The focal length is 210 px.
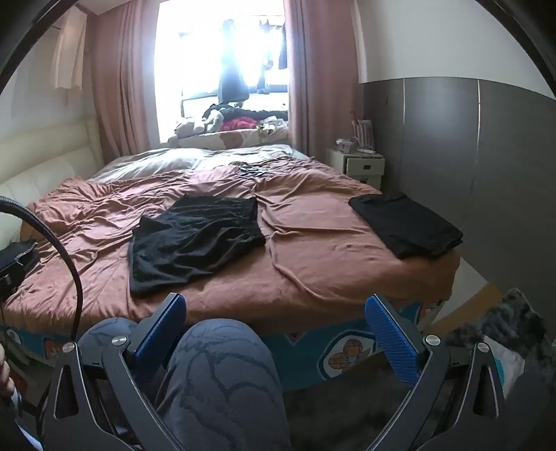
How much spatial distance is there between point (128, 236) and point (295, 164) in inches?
33.98

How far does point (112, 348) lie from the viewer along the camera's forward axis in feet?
0.203

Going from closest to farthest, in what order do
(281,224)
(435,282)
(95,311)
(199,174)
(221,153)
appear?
(95,311), (435,282), (281,224), (199,174), (221,153)

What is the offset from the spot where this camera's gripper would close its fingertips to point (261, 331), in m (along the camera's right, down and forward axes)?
(-0.027, 0.126, 0.227)

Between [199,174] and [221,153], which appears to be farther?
[221,153]

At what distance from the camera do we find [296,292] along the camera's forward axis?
373 millimetres

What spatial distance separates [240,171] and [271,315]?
84.7cm

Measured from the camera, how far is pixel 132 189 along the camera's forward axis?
3.371ft

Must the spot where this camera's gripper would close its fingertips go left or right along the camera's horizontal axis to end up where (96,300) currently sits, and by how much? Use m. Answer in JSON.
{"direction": "left", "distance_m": 0.368}

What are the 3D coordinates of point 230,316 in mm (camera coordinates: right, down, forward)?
(-76, 130, 338)

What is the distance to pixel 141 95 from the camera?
140.1cm

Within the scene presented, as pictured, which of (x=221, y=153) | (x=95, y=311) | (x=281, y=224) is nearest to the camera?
(x=95, y=311)

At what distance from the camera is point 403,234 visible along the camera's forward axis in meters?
0.461

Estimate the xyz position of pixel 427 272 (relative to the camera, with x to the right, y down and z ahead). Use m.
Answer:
(0.336, 0.079, 0.405)

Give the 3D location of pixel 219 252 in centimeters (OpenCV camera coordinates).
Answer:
(-12.2, 3.3, 45.6)

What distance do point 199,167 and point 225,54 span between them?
149.1 centimetres

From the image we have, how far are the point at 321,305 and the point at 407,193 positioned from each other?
1.671 m

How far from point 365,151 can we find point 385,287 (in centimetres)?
181.2

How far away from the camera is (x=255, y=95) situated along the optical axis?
6.642 feet

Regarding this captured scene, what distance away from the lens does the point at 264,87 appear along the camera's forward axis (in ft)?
6.448

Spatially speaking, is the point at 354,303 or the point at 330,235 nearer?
the point at 354,303

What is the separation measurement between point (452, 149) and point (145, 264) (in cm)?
173.5

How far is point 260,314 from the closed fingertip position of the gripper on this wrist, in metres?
0.239

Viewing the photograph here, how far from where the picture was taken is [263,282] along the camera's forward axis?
391 millimetres

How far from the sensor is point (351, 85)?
5.278 ft

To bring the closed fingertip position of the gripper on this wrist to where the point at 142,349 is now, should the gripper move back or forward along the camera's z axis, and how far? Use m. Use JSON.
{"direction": "back", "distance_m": 0.060}

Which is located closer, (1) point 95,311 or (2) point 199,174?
(1) point 95,311
